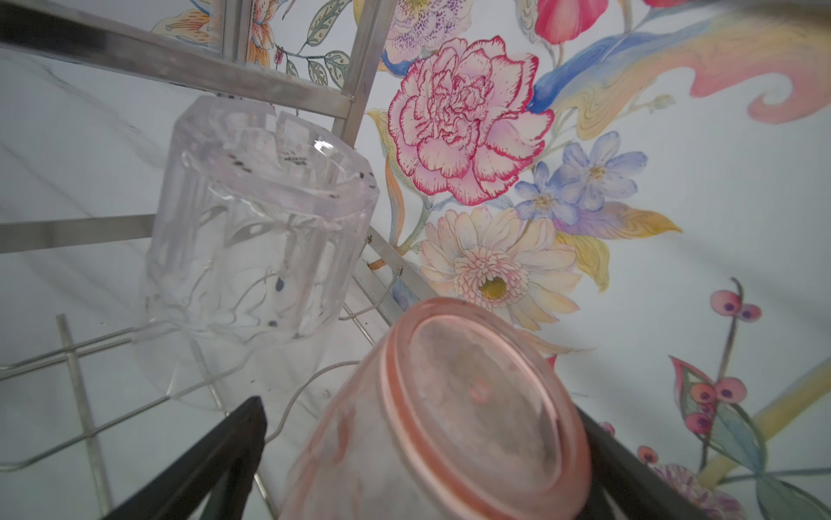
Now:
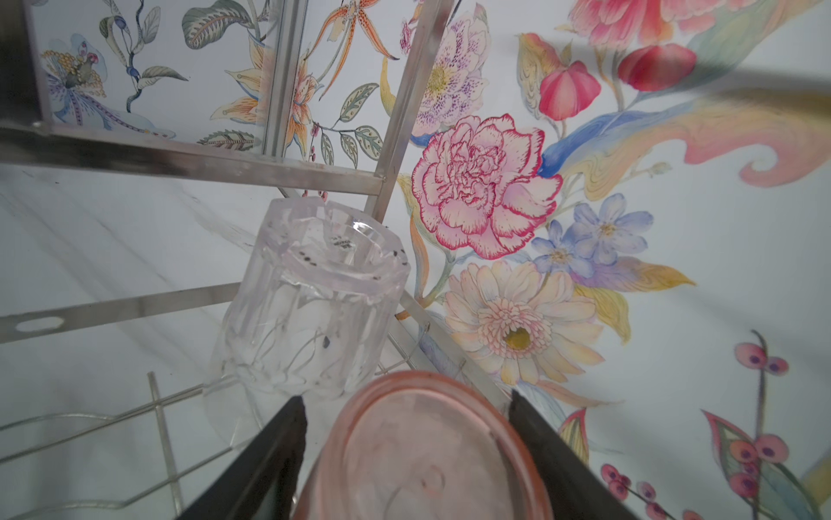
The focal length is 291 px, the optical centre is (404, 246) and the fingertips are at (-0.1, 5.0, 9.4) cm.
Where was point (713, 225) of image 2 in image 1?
[710, 166]
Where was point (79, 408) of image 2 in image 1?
out of view
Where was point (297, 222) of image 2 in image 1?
[238, 130]
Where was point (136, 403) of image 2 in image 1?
[42, 350]
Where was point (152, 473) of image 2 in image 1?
[63, 430]
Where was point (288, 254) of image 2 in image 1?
[215, 158]
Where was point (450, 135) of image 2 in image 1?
[432, 62]
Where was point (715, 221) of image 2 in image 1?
[712, 162]
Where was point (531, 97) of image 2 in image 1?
[527, 15]
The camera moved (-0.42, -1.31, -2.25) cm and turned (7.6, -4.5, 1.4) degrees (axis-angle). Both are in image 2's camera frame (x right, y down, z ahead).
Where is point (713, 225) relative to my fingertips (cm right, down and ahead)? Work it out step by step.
Match in image 1: (710, 166)
Lens distortion: small
Without the rotation = (710, 166) rotated by (-7.6, 4.5, -1.4) degrees = (750, 193)
Disparity in x = 750 − 713 = 37 px
Pixels from centre = 750 − 404 = 346 px
Depth = (focal length × move right − pixels from centre × move ahead) ÷ disparity = (291 × (-0.42) − 346 × (-2.25)) ÷ 37 = (-122.22 − (-778.5)) ÷ 37 = 656.28 ÷ 37 = 17.7 cm
Right of the camera = (x − centre x) × depth ÷ focal length = (713 − 404) × 17.7 ÷ 291 = 18.8 cm
Down from the camera = (y − centre y) × depth ÷ focal length = (225 − 246) × 17.7 ÷ 291 = -1.3 cm
Offset = (right, down, depth) − fingertips = (18.8, -1.3, 17.7) − (-0.1, 5.0, 9.4) = (18.9, -6.3, 8.3) cm
Would closing now pinch that exact spot? no
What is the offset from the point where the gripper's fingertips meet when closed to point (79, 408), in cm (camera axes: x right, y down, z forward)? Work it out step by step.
Match in image 1: out of view, so can't triangulate
Depth by eye ≈ 16.3 cm
Right of the camera ≈ -18.2 cm
Down from the camera ≈ 8.6 cm
Offset = (right, down, depth) − fingertips = (-18.2, 8.6, 16.3) − (-0.1, 5.0, 9.4) = (-18.1, 3.6, 6.9) cm
Would closing now pinch that exact spot? no
